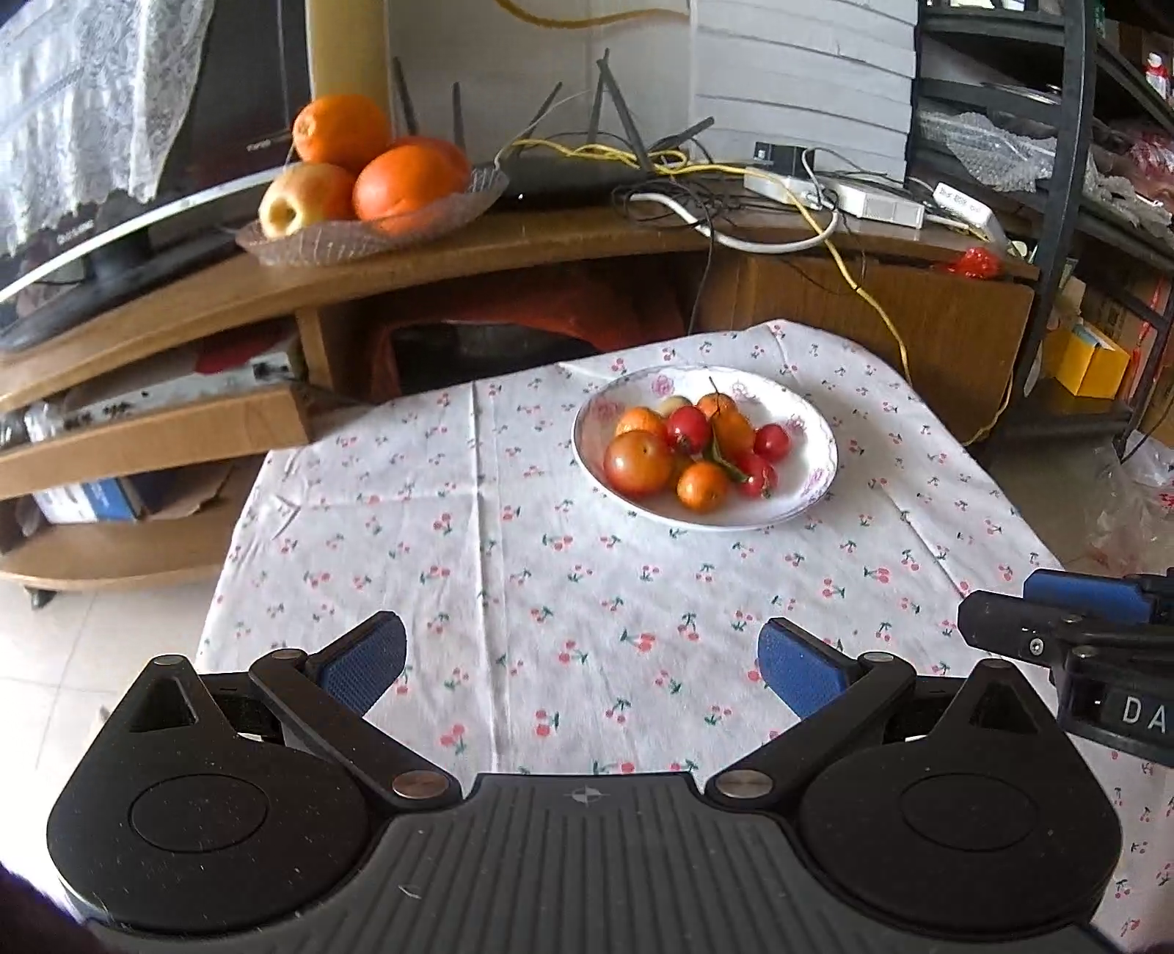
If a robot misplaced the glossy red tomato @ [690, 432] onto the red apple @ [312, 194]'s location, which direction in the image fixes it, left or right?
right
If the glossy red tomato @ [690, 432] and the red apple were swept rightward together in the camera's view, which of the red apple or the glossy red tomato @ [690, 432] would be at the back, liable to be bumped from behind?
the red apple
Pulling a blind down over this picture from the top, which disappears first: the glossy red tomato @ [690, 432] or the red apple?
the red apple
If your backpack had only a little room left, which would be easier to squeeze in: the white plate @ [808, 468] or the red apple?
the red apple
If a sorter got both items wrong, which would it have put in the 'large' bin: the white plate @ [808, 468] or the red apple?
the red apple
